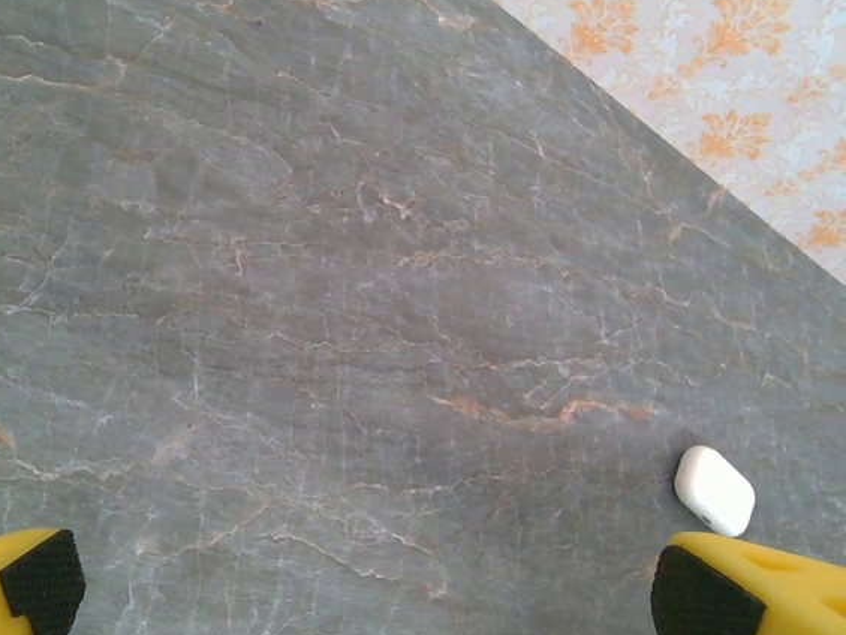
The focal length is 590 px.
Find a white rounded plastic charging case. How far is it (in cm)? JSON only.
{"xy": [714, 490], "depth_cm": 38.3}
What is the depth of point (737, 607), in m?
0.073
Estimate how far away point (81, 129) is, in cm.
29.2
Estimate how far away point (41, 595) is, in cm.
8.4
